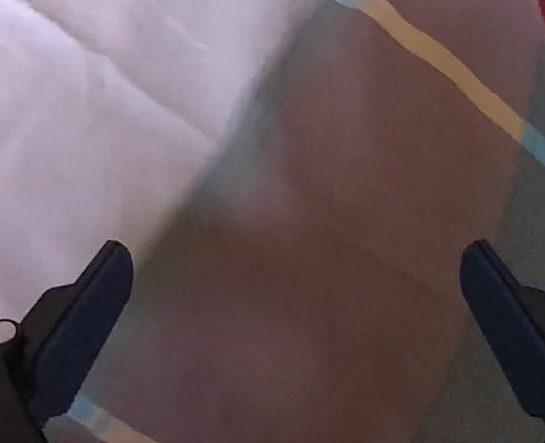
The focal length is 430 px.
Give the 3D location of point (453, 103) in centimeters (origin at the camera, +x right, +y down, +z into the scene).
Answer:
(8.4, -5.2, 17.9)

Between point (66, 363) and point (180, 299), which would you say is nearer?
point (66, 363)

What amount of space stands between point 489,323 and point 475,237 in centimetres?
8.5

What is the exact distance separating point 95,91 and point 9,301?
3.25 inches

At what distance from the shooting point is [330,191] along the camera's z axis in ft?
0.517

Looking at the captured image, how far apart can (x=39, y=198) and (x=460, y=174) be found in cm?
16.8

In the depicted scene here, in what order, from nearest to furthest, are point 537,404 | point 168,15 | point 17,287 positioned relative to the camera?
point 537,404 → point 17,287 → point 168,15

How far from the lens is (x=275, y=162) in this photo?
154 millimetres

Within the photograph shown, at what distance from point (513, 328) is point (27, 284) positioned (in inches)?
5.62

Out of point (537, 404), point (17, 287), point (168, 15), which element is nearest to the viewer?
point (537, 404)

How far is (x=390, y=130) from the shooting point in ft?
0.552

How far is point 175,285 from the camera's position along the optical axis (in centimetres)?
14.0

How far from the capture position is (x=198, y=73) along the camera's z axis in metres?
0.153

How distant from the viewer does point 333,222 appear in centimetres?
15.6

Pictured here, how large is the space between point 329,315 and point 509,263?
9.0 cm

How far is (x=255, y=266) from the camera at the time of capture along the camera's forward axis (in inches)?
5.80

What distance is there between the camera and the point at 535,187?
0.184m

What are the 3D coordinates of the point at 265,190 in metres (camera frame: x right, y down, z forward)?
(-0.002, -0.011, 0.152)

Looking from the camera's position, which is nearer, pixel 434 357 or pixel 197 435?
pixel 197 435

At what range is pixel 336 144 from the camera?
0.161 metres

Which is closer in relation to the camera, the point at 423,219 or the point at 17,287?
the point at 17,287

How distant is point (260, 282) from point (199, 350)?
3.2 centimetres

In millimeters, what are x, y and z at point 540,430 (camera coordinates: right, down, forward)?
(127, 113, 163)
